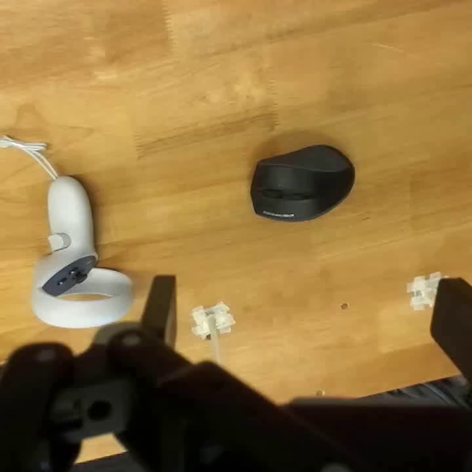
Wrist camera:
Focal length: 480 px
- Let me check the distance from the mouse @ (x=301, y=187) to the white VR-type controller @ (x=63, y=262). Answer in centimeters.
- roughly 22.7 centimeters
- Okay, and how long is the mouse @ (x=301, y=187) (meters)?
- roughly 0.102 meters
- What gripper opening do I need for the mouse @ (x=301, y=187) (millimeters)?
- roughly 67 millimeters
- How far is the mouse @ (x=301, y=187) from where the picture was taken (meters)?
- roughly 0.444 meters
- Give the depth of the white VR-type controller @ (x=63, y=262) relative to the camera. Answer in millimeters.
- roughly 436 millimeters
